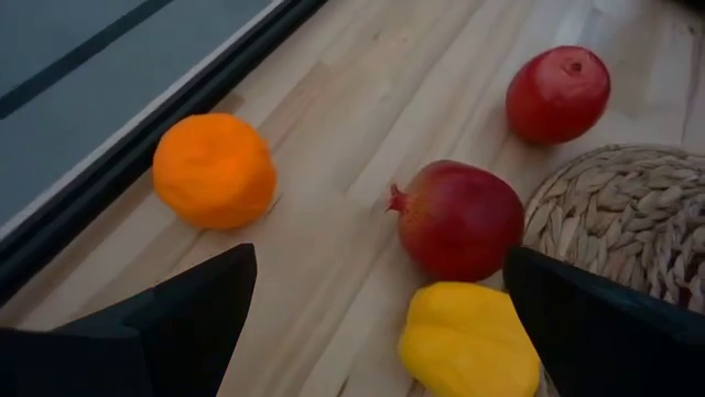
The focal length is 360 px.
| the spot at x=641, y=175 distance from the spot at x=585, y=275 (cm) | 32.1 |
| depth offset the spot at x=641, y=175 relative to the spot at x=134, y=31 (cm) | -99.8 |
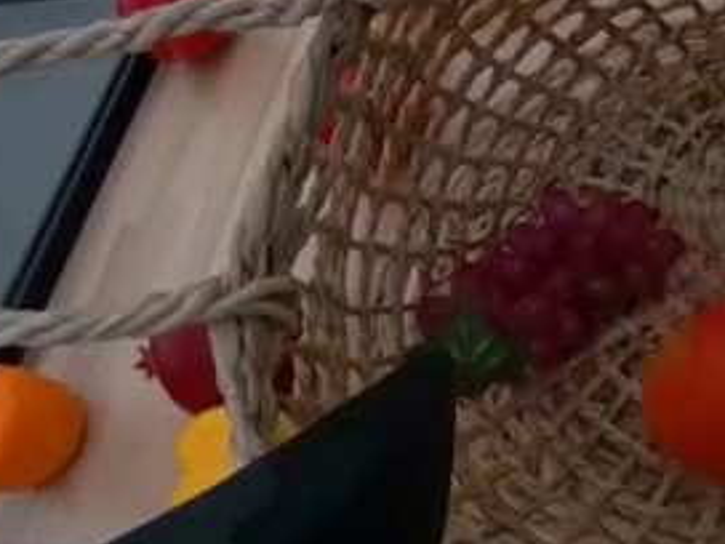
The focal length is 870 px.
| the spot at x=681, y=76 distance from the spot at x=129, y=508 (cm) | 40.2 |
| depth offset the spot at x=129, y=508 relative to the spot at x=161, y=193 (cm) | -11.7 |
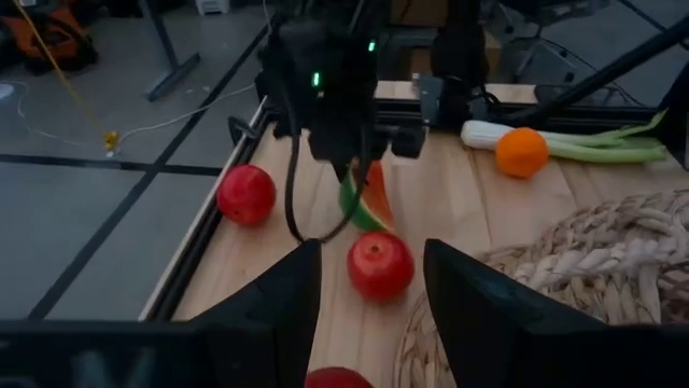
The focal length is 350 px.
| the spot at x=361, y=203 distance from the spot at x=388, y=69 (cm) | 224.1 |
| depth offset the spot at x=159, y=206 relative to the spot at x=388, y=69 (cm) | -72.4 |
